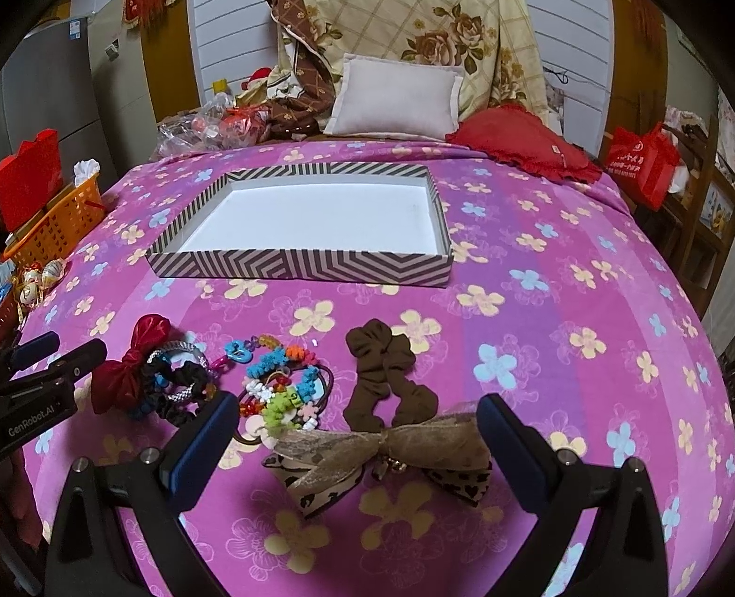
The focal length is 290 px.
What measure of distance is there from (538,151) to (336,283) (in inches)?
23.13

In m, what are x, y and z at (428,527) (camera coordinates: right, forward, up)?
(0.036, 0.121, -0.129)

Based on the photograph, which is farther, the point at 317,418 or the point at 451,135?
the point at 451,135

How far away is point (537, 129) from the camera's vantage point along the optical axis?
54.1cm

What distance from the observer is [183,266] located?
26.0 cm

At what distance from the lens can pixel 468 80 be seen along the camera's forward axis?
730 millimetres

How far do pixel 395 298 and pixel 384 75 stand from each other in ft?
2.930

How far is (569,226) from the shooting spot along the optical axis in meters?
0.357

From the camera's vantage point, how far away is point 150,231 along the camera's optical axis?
365 mm

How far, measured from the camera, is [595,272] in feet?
0.919

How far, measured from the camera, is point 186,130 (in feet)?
2.403

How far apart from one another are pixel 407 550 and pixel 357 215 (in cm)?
33.9

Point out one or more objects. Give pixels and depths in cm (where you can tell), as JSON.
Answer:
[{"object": "bed", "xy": [580, 292], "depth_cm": 25.5}, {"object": "striped box", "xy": [303, 269], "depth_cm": 25.2}, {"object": "brown scrunchie", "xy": [385, 376], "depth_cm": 17.8}, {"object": "tan leopard bow", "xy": [388, 453], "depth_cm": 13.5}, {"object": "beaded bracelets", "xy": [280, 390]}]

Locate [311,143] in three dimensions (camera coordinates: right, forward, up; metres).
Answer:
(-0.124, 0.581, 0.356)

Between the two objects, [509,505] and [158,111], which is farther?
[158,111]

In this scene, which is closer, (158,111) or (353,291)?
(353,291)

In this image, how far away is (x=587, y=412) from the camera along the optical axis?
16.1cm

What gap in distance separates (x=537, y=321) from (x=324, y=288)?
0.198 m
